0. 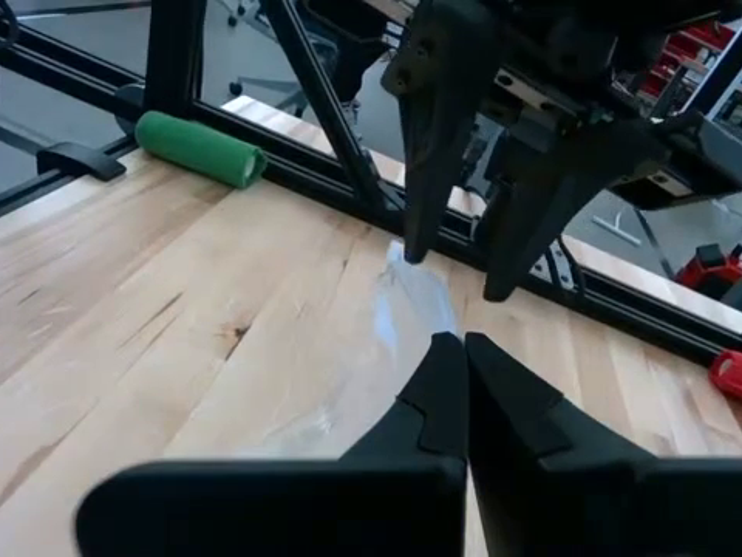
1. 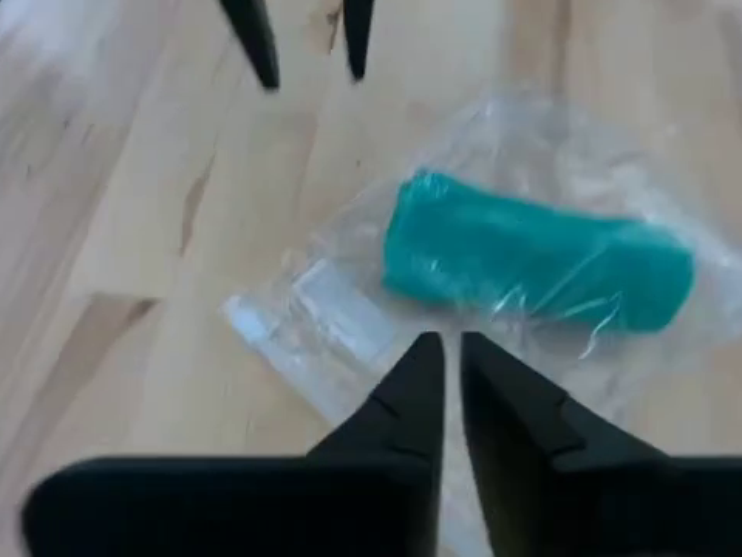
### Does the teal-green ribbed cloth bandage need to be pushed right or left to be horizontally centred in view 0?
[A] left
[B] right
B

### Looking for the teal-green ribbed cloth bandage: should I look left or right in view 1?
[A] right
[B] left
A

